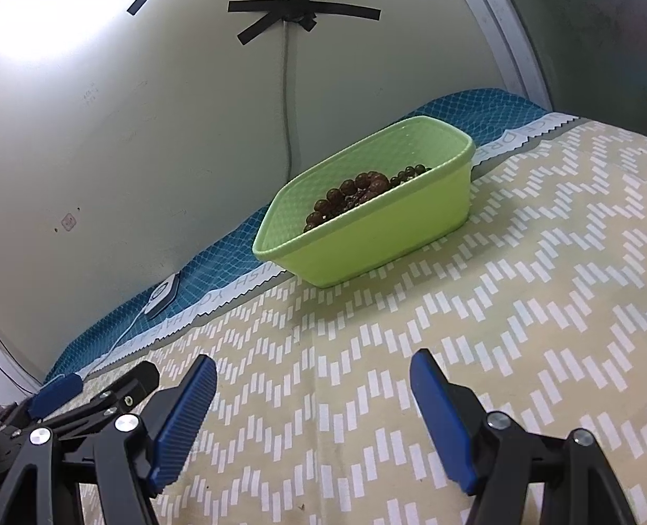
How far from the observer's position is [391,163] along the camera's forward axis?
319 millimetres

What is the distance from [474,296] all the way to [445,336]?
2.8cm

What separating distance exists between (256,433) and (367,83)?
43.2 cm

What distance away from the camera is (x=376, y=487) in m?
0.107

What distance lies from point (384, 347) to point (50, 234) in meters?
0.601

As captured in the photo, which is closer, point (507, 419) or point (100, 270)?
point (507, 419)

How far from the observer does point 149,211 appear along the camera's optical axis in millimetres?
448

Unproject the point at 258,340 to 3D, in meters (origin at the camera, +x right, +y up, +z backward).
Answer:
(-0.048, -0.058, -0.233)

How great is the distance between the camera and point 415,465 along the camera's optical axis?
10.7 centimetres

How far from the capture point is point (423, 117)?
0.276 m

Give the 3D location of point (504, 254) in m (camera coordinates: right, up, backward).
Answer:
(0.103, 0.005, -0.164)

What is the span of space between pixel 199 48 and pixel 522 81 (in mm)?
470

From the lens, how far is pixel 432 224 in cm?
19.9

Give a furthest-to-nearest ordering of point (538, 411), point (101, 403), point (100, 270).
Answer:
point (100, 270)
point (101, 403)
point (538, 411)

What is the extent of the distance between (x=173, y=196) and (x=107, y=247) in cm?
16.2

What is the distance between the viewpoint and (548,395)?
96mm

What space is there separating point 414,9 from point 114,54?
0.437 m

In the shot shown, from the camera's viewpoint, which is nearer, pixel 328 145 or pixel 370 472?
pixel 370 472

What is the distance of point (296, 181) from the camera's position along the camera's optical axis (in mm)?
341

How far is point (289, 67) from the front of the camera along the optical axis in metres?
0.378

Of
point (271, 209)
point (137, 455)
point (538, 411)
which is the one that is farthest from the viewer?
point (271, 209)

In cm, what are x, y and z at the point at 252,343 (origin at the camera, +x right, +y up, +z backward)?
(-5.4, -6.1, -23.4)

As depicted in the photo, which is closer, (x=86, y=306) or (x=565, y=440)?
(x=565, y=440)
